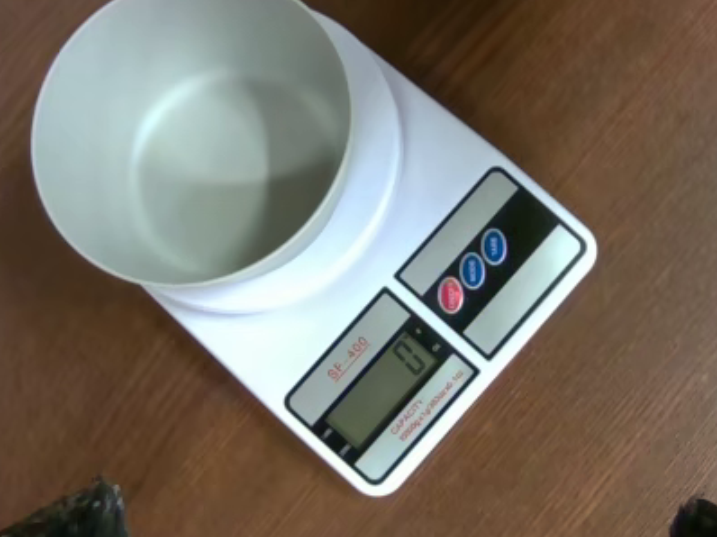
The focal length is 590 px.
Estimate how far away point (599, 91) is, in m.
0.284
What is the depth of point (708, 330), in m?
0.263
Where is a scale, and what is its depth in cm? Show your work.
Position in the image: (366, 337)
Endpoints: (245, 386), (467, 128)
Size in pixels = √((467 - 245)² + (386 - 128)²) = 340 px
True size ≈ 15.1 cm
Distance from the camera = focal length × true size / size in pixels = 590 × 15.1 / 340 = 26.2 cm
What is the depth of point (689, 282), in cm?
26.7
